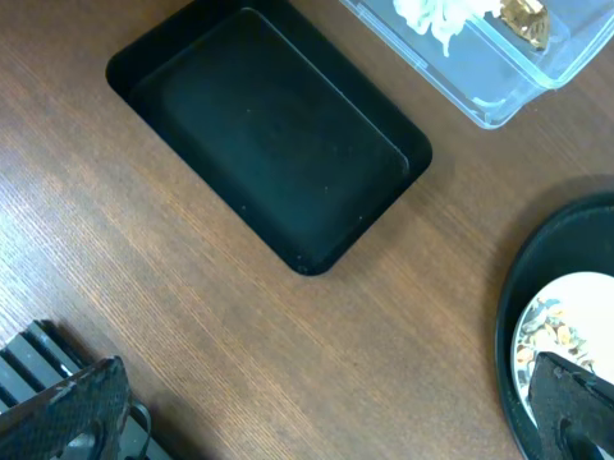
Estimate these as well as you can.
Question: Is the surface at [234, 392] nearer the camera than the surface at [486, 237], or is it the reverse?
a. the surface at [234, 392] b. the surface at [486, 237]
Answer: a

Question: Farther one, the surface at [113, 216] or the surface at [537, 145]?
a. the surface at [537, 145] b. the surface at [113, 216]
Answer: a

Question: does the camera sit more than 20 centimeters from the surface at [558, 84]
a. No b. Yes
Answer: b

